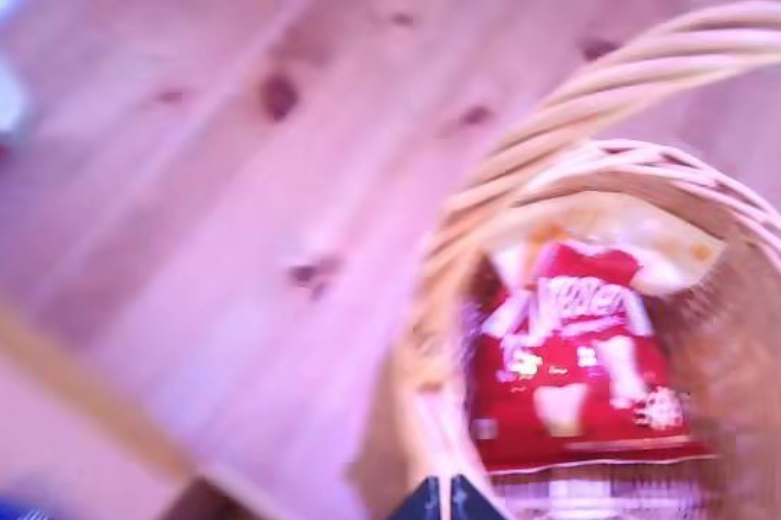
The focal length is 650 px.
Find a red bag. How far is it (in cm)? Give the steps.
Position in the image: (568, 379)
Opposite edges: (576, 243), (590, 462)
Apparent size = √((590 - 576)² + (462 - 243)²) = 219 px
Real size ≈ 10.8 cm
Depth = focal length × real size / apparent size = 650 × 10.8 / 219 = 32.1 cm
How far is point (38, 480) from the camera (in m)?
0.264
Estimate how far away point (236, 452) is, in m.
0.352
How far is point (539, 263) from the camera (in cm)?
32.2
